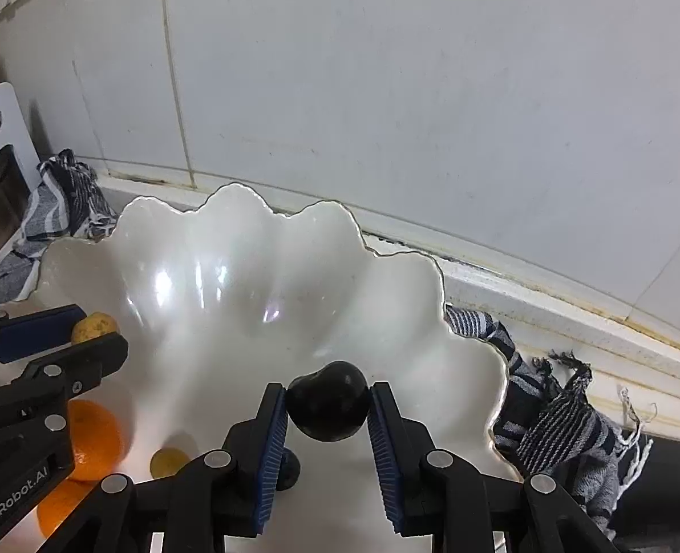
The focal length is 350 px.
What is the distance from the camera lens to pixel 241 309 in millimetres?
208

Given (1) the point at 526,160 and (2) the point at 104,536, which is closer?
(2) the point at 104,536

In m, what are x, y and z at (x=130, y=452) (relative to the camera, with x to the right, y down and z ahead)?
(-0.114, 0.094, 0.149)

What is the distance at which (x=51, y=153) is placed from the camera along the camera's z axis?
26.2 centimetres

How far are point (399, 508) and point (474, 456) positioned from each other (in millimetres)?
83

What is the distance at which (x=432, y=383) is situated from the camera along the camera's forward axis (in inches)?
6.51

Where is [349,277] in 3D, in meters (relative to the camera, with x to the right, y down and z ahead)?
(0.006, 0.000, 0.198)

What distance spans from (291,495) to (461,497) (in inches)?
4.69

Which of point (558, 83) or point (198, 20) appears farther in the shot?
point (198, 20)

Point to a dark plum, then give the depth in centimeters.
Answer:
[328, 400], 10.7 centimeters

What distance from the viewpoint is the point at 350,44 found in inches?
5.63

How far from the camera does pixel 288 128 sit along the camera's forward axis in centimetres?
18.9

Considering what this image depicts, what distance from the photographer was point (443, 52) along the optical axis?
0.132 meters

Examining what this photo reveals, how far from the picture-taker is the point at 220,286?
0.678 feet

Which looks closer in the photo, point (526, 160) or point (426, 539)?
point (426, 539)

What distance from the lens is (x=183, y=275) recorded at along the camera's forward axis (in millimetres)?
201

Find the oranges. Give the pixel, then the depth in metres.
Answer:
[94,442], 0.124 metres

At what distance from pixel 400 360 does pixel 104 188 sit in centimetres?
27.8

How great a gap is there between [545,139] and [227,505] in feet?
0.628
